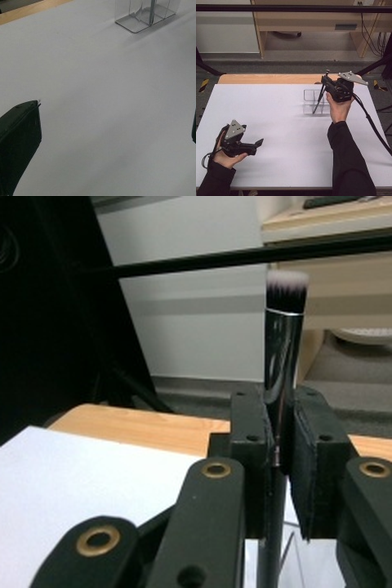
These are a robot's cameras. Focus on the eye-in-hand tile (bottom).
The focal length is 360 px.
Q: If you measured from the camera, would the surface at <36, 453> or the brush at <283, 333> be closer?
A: the brush at <283, 333>
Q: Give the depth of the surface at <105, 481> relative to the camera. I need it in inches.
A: 17.4 inches
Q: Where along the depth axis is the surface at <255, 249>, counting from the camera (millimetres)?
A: 990 millimetres
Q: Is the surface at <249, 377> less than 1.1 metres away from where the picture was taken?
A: no
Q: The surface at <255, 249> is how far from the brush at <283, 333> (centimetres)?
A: 99.8 centimetres
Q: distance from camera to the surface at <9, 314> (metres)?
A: 1.393 metres
